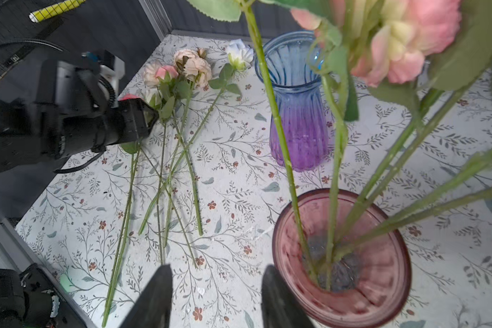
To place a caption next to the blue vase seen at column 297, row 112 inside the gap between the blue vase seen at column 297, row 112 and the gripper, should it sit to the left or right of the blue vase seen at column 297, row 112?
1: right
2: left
2
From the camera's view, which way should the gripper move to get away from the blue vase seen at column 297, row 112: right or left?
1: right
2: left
2
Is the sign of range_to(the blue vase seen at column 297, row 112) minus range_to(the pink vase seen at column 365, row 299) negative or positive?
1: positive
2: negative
1
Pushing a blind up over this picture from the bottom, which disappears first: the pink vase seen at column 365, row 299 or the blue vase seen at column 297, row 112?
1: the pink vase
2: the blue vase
1
